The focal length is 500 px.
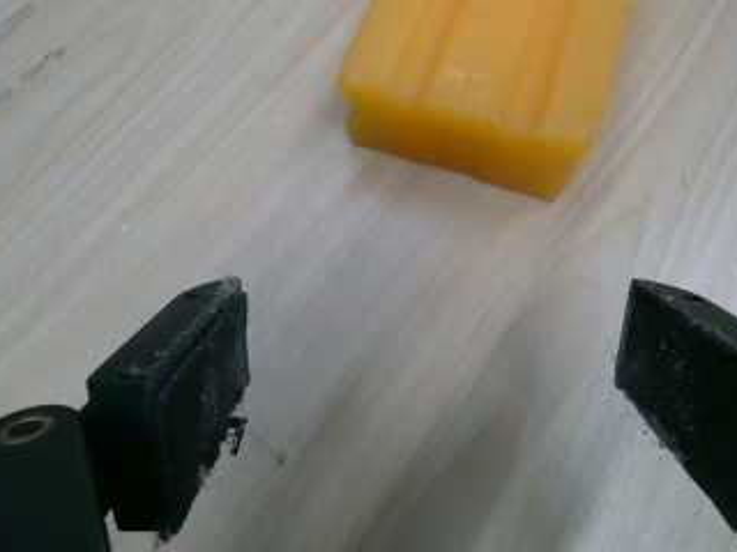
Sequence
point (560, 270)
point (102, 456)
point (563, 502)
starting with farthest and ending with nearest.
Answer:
point (560, 270) → point (563, 502) → point (102, 456)

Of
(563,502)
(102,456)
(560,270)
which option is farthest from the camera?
(560,270)

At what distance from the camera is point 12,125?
176 mm

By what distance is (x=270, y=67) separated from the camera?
176mm

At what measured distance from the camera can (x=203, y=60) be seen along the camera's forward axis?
0.179 metres

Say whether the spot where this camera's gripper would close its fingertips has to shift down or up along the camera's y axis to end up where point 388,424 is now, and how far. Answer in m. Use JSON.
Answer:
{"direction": "down", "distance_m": 0.032}

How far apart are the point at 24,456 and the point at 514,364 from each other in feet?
0.366

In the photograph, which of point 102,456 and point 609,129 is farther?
point 609,129

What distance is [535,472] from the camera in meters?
0.127

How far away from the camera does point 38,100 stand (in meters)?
0.178

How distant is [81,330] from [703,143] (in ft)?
0.656

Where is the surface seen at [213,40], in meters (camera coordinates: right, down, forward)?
(-0.056, -0.085, 0.182)

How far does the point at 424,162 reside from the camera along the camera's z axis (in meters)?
0.155

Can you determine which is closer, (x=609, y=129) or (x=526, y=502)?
(x=526, y=502)

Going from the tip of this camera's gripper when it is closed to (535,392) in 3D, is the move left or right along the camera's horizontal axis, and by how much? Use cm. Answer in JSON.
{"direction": "right", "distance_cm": 3.1}

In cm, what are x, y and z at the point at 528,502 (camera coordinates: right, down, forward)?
(4.1, 5.8, 12.5)

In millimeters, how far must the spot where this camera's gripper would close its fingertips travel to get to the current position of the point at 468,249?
42

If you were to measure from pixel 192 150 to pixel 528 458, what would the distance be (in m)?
0.139

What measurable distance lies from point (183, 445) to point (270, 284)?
0.269ft

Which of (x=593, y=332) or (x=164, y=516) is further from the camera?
(x=593, y=332)

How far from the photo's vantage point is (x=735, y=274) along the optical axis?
140mm

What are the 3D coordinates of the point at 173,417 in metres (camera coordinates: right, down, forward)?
(-0.026, 0.019, 0.068)

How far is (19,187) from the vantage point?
167 mm

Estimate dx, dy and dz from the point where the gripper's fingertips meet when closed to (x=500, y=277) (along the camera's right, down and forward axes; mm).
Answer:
(24, -7, 32)

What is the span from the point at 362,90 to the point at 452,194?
0.042 m

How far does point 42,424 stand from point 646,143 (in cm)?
17.1

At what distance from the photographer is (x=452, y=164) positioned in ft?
0.496
